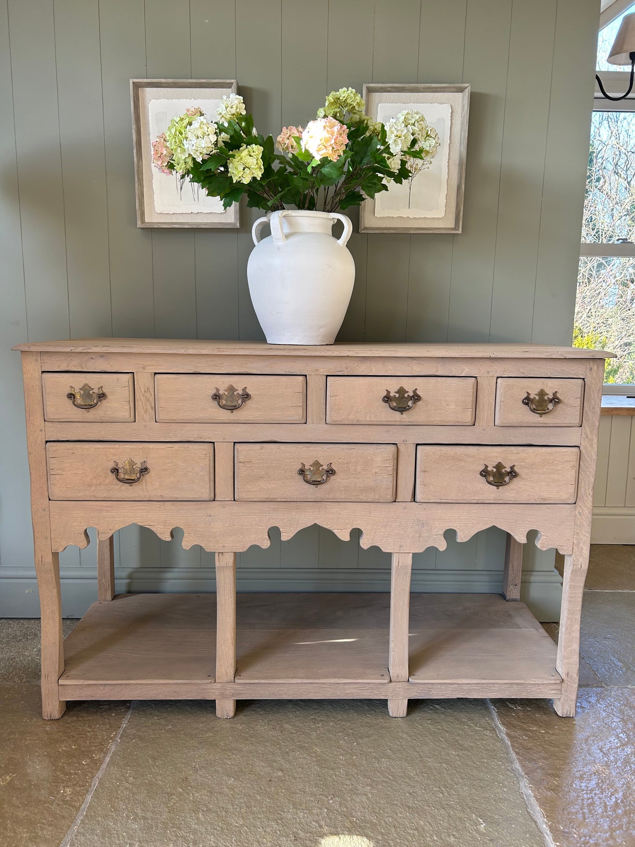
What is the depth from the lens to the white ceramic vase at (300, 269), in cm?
157.0
